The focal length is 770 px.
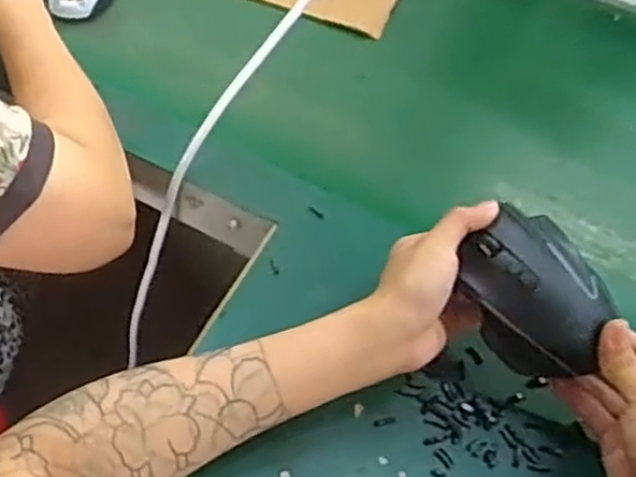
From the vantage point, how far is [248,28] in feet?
2.385

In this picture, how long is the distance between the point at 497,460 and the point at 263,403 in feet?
0.533

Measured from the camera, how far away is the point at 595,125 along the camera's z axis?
0.763 meters

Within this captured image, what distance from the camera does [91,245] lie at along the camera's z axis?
0.518 m

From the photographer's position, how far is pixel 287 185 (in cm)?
61.4

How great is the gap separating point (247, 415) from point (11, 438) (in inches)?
5.27

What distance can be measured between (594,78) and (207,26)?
1.191 feet

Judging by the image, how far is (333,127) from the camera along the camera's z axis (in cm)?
69.9

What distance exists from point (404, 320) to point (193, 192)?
21.8 cm

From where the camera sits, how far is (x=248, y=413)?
17.13 inches

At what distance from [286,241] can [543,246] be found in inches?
6.64

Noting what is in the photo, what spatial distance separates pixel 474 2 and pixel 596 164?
0.741 feet

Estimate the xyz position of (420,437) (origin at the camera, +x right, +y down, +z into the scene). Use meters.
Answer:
(0.061, 0.127, 0.501)

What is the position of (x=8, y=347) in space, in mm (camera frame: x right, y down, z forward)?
(-313, 110, 729)

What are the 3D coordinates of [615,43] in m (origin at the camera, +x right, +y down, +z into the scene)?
(0.276, -0.185, 0.844)

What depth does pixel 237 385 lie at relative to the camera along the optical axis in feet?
1.417

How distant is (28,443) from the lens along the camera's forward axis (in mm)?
387

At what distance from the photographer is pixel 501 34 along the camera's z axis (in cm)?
84.9
